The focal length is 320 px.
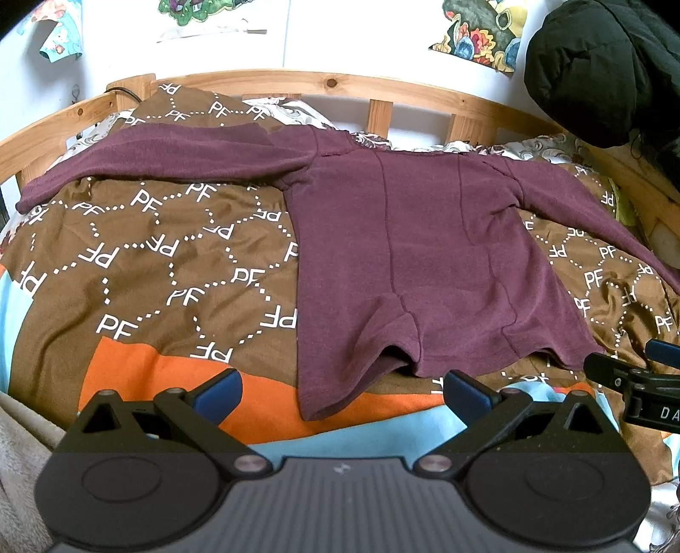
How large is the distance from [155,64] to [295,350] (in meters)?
0.703

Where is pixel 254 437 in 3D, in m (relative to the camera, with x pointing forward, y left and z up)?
(0.196, 0.061, -0.098)

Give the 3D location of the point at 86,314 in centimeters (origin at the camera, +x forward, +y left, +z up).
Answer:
(19.1, 20.8, -1.5)

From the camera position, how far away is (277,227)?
36.8cm

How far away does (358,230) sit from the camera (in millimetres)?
385

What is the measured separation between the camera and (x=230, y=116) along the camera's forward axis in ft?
1.345

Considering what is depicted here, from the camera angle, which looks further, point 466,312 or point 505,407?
point 466,312

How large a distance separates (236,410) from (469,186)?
0.440 metres

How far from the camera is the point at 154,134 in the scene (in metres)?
0.315

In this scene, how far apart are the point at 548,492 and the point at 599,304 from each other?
0.436 metres

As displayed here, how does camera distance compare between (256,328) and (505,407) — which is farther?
(256,328)

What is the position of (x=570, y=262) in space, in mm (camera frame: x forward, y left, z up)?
(384, -343, 50)

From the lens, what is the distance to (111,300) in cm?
21.6

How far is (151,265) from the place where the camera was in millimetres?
254

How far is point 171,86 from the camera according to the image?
0.362 metres

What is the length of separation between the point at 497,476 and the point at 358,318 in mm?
237

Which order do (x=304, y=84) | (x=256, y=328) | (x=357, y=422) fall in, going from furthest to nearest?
1. (x=304, y=84)
2. (x=256, y=328)
3. (x=357, y=422)

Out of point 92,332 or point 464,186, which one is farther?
point 464,186

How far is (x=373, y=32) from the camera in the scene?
1.626 ft

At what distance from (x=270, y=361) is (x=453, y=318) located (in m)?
0.170

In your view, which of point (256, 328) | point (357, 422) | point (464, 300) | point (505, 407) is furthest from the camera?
point (464, 300)

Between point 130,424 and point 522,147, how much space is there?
0.742 meters

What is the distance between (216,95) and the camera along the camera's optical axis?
394mm
